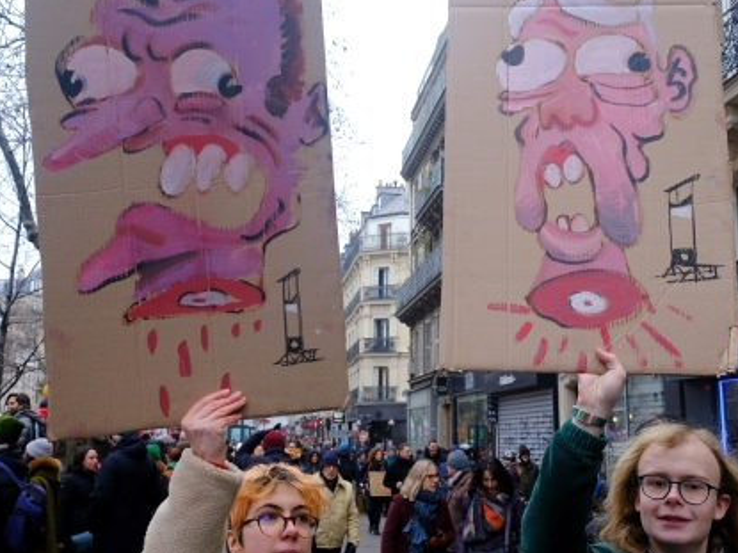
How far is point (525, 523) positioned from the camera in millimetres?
2146

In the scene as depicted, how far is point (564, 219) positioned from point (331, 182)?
0.70 meters

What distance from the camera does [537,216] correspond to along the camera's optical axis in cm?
259

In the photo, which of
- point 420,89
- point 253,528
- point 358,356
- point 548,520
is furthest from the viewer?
point 358,356

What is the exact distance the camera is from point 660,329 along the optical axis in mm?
2492

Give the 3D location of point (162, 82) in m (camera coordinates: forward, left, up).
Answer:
(2.58, 0.60, 0.56)

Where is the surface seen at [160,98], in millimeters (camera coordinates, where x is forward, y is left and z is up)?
(2575, 600, 514)

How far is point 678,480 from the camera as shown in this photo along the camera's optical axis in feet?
7.23

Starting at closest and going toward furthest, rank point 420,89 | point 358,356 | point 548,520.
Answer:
point 548,520, point 420,89, point 358,356

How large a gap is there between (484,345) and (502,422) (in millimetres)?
23699

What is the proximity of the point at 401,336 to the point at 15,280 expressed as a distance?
4802 centimetres

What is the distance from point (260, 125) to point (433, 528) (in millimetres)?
5462

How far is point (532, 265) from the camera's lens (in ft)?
8.37

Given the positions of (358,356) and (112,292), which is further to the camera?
(358,356)

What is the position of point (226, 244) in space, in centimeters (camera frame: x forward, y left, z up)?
(254, 41, 9)

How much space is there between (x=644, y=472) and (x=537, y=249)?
2.33 ft

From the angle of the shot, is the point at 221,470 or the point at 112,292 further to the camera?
the point at 112,292

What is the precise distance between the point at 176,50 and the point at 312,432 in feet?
211

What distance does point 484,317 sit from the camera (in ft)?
8.26

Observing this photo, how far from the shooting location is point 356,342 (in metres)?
58.7

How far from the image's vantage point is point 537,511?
2061 mm

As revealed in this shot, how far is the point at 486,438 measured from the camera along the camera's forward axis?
1080 inches

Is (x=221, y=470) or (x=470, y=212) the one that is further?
(x=470, y=212)
